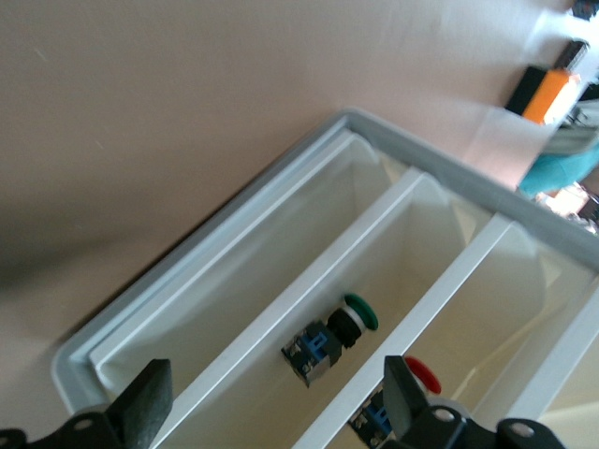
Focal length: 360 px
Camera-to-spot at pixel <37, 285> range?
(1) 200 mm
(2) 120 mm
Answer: 1
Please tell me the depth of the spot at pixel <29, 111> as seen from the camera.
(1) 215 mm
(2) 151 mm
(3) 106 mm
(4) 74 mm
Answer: 2
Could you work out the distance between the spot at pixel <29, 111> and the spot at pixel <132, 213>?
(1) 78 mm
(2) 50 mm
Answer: 1
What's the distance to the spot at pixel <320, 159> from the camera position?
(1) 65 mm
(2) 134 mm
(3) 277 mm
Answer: 3
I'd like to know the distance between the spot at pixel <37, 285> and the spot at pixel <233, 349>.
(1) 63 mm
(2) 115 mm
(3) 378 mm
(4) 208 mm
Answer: 2
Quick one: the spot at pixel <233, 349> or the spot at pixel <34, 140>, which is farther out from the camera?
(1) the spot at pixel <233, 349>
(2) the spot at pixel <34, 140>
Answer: 1
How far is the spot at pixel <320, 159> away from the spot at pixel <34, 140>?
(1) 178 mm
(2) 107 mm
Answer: 1
